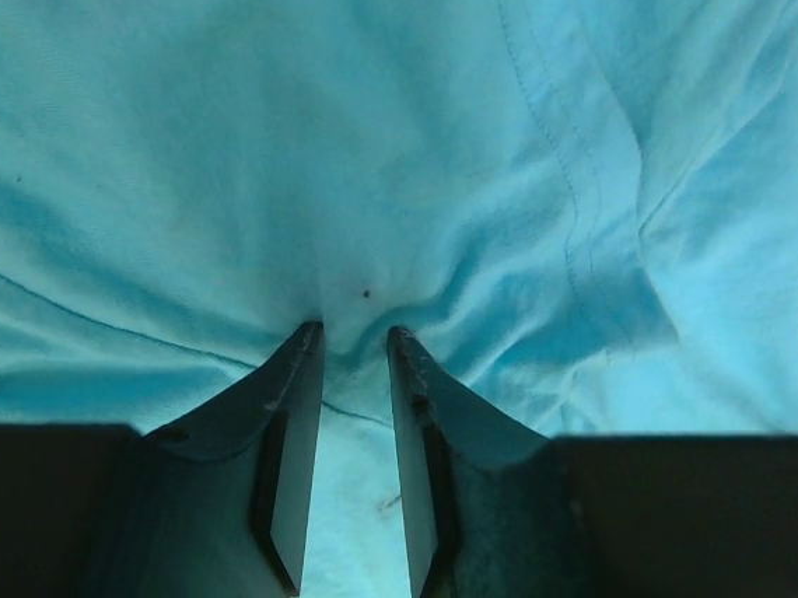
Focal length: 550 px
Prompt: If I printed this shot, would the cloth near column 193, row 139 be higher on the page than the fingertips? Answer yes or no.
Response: Yes.

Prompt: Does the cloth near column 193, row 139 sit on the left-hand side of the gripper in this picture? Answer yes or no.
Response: Yes.

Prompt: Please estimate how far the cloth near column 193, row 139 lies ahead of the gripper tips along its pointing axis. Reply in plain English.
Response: In the gripper's forward direction, the gap from the tips to the cloth near column 193, row 139 measures 14 mm.

